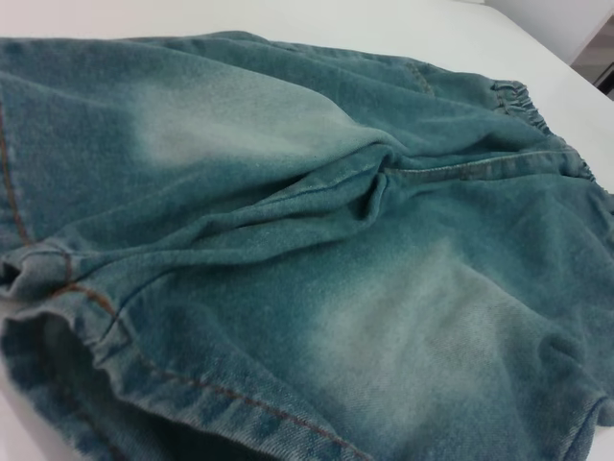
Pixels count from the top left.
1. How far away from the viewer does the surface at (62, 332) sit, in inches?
8.0in.
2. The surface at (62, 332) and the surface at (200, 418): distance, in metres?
0.056m.
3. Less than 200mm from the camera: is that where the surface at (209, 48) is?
No.
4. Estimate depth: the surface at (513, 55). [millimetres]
732mm.
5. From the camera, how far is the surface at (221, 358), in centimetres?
22.6cm.
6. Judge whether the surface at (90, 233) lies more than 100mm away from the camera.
Yes.
